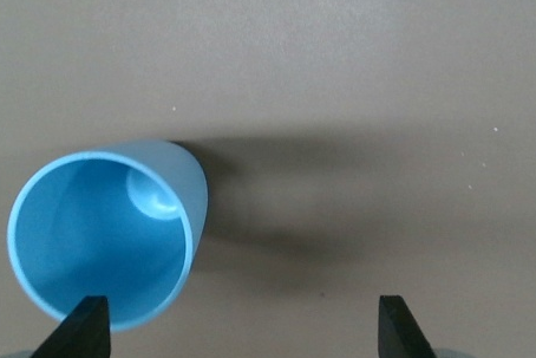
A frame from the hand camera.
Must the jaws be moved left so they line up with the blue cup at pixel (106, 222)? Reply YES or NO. YES
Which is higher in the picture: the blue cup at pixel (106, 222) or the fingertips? the blue cup at pixel (106, 222)
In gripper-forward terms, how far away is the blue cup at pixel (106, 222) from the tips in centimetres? 10.8
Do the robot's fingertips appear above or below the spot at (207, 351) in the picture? above
